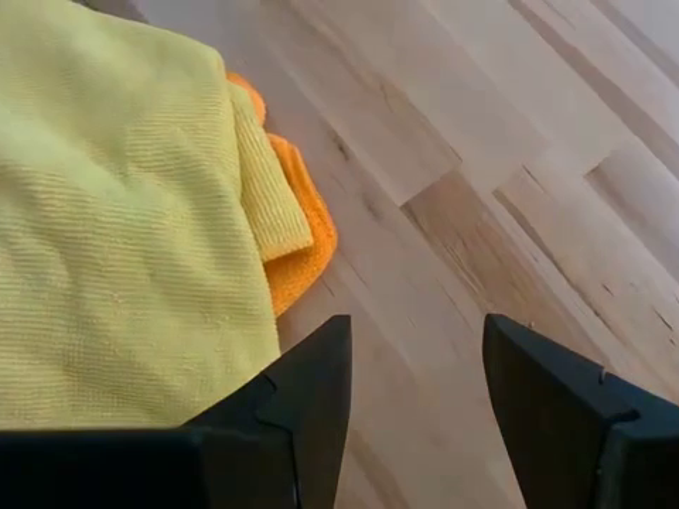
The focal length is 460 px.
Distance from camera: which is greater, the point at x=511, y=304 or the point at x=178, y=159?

The point at x=511, y=304 is deeper.

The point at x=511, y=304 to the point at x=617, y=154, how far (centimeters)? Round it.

Straight line: 11 centimeters.

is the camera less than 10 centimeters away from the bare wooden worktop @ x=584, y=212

no

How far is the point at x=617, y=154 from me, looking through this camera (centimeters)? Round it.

The point at x=617, y=154 sits about 24 centimeters away.

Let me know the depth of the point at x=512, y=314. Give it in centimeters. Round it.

I'd say 21 centimeters.

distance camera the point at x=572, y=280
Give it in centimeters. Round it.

The point at x=572, y=280 sits about 22 centimeters away.

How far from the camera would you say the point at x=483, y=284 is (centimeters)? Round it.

22 centimeters or so.

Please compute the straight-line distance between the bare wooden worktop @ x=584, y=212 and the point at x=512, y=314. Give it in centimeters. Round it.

Approximately 7 centimeters.

